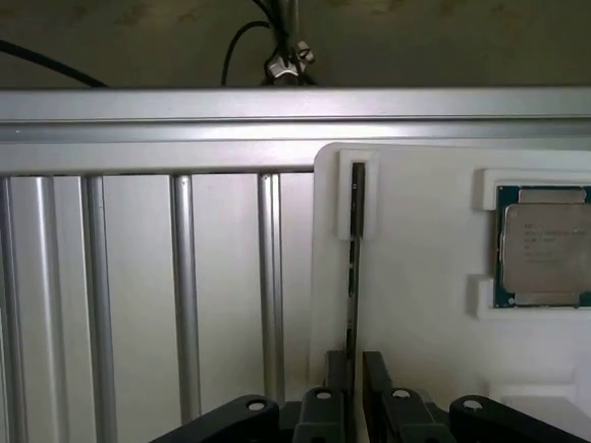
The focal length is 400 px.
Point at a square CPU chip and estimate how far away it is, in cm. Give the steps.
Location: (548, 241)
Edge pixels: (547, 305), (548, 186)
Size in the image = √((548 - 547)² + (305 - 186)²) = 119 px
Physical size ≈ 5.0 cm
Distance from the camera = focal length × physical size / size in the image = 400 × 5.0 / 119 = 16.8 cm
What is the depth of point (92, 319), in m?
0.185
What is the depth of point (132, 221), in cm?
18.2
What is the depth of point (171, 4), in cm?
100.4
